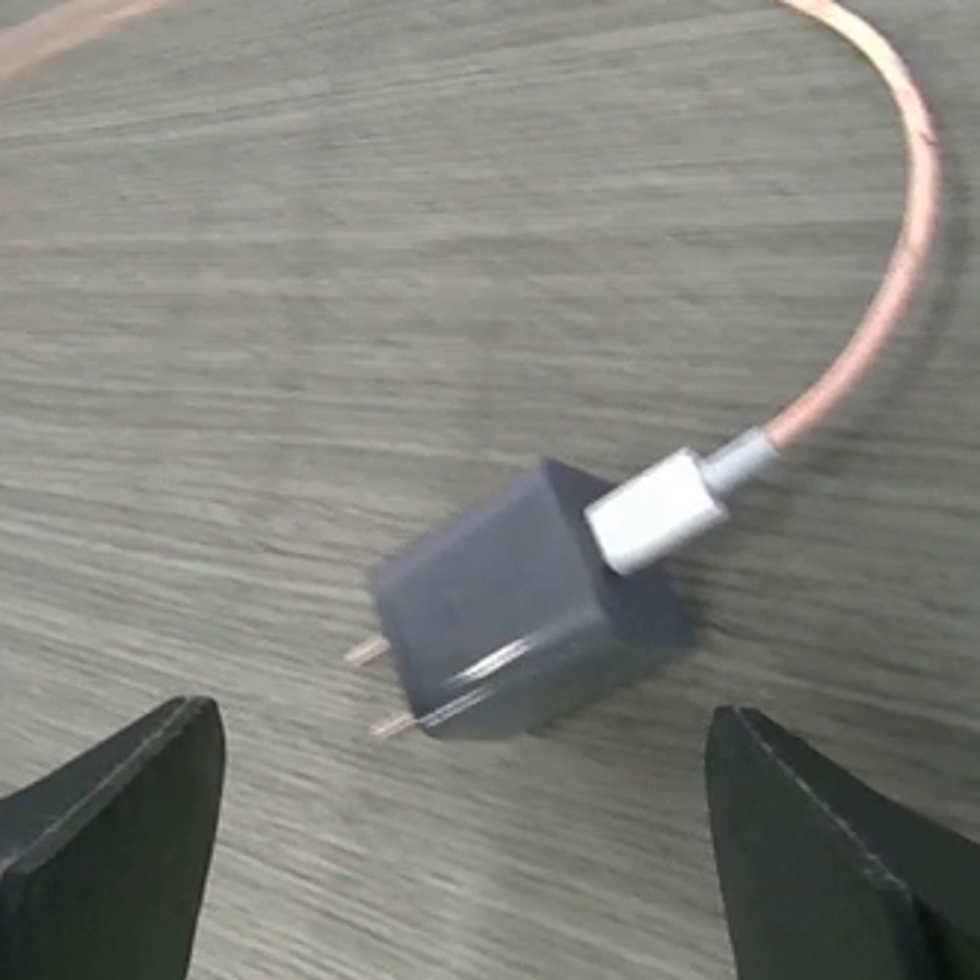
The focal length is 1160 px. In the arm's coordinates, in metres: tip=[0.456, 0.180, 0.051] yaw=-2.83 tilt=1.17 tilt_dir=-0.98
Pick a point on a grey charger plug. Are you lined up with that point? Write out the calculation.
Grey charger plug: pixel (513, 623)
Spot straight below the gripper: (585, 751)
Error right in the image ~ 0.005 m, after correcting for the viewing angle (in raw pixels, the point is left of the landing spot)
Error up in the image ~ 0.015 m
Image right, in the arm's axes = (cos(yaw), sin(yaw)) = (cos(-2.83), sin(-2.83)) = (-0.952, -0.307)
Image up, in the arm's axes = (-sin(yaw), cos(yaw)) = (0.307, -0.952)
Move = error right * image right + error up * image up = 0.005 * (-0.952, -0.307) + 0.015 * (0.307, -0.952) = (0.000, -0.016) m
Target = tip + move = (0.456, 0.180) + (0.000, -0.016) = (0.456, 0.164) m
Distance to move = sqrt(0.000**2 + (-0.016)**2) = 0.016 m
Lined up (within 0.02 m)? 0.016 < 0.02, so yes
